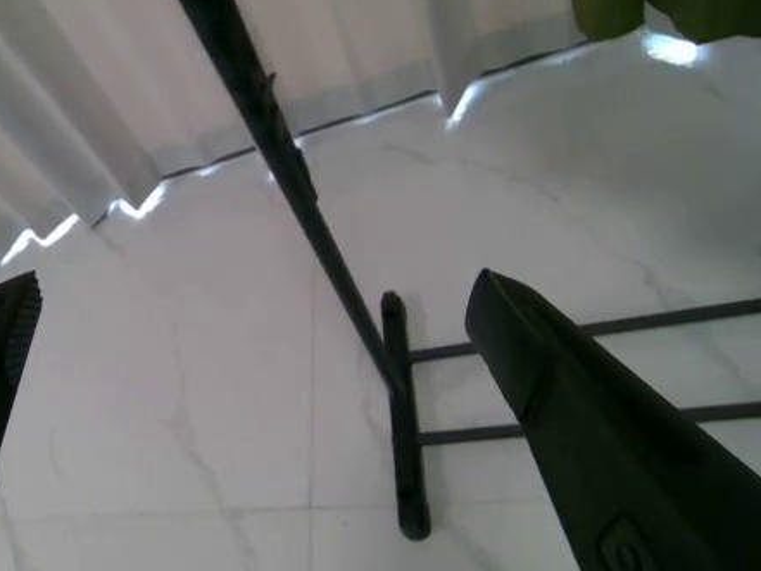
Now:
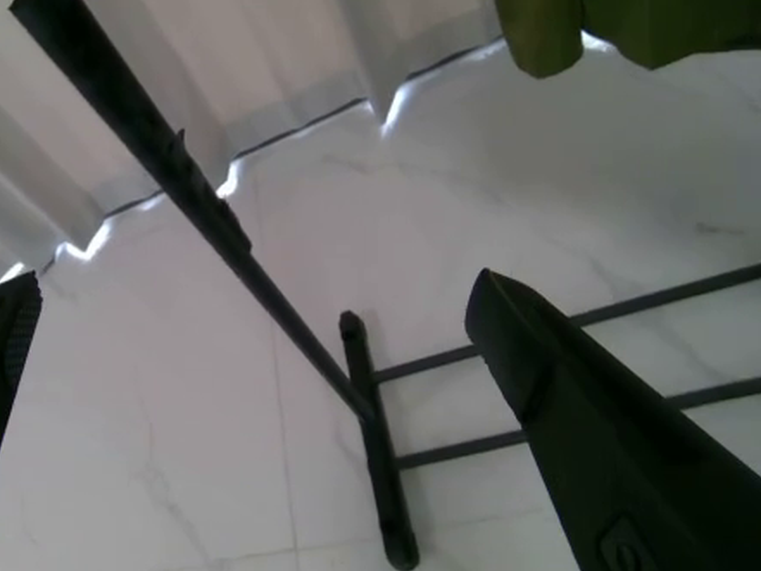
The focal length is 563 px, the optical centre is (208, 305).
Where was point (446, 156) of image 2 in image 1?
[508, 155]
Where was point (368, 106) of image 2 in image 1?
[437, 99]
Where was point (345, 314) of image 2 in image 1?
[388, 294]
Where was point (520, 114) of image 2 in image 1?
[590, 122]
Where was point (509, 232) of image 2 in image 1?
[563, 234]
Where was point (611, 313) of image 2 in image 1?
[654, 322]
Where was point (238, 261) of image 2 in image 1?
[306, 210]
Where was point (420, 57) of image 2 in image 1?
[497, 55]
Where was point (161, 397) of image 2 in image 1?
[197, 353]
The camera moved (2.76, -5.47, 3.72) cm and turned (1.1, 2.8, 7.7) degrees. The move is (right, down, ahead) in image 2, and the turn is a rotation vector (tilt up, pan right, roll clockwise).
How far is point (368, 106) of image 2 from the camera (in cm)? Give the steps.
Same point in image 1: (437, 99)
Lens distortion: small
Without the rotation = (437, 99) rotated by (-1.1, -2.8, -7.7) degrees = (376, 88)
Parallax in y = 88 - 106 = -18 px
Pixels from centre = 88 - 305 = -217 px
Depth = (focal length * move down - pixels from centre * move ahead) / parallax = (563 * (-5.47) - (-217) * 3.72) / (-18) = (-3079.61 - (-807.24)) / (-18) = -2272.37 / (-18) = 126.2 cm
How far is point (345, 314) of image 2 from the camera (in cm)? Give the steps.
Same point in image 1: (388, 294)
Lens distortion: small
Without the rotation = (388, 294) rotated by (-1.1, -2.8, -7.7) degrees = (356, 283)
Parallax in y = 283 - 314 = -31 px
Pixels from centre = 283 - 305 = -22 px
Depth = (focal length * move down - pixels from centre * move ahead) / parallax = (563 * (-5.47) - (-22) * 3.72) / (-31) = (-3079.61 - (-81.84)) / (-31) = -2997.77 / (-31) = 96.7 cm
